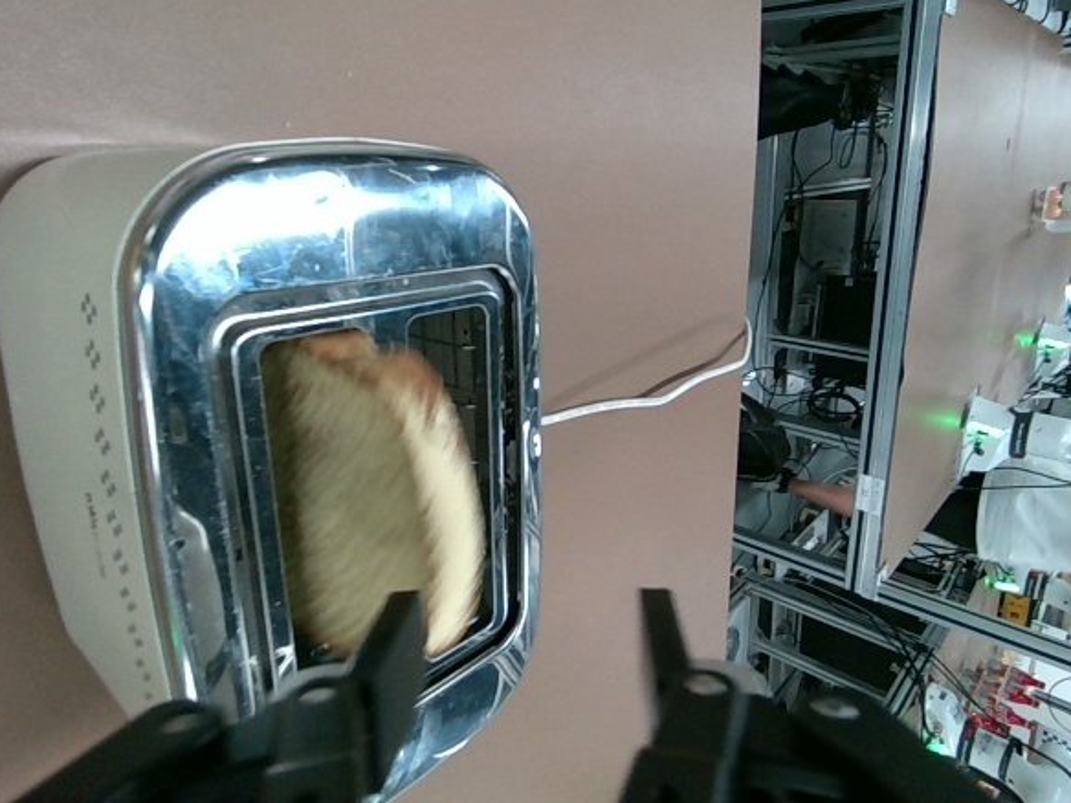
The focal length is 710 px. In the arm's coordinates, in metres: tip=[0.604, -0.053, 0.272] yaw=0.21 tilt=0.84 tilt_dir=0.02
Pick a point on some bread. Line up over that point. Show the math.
Bread: pixel (373, 510)
Spot straight below the gripper: (358, 525)
Offset right in the picture ≈ 0.004 m
Offset up in the picture ≈ 0.004 m
Picture right, in the arm's axes = (cos(yaw), sin(yaw)) = (cos(0.21), sin(0.21)) = (0.978, 0.208)
Picture up, in the arm's axes = (-sin(yaw), cos(yaw)) = (-0.208, 0.978)
Move = offset right × picture right + offset up × picture up = 0.004 × (0.978, 0.208) + 0.004 × (-0.208, 0.978) = (0.003, 0.005) m
Target = tip + move = (0.604, -0.053) + (0.003, 0.005) = (0.607, -0.048) m
Distance to move = √(0.003² + 0.005²) = 0.006 m
Already lined up (within 0.02 m)? 0.006 < 0.02, so yes
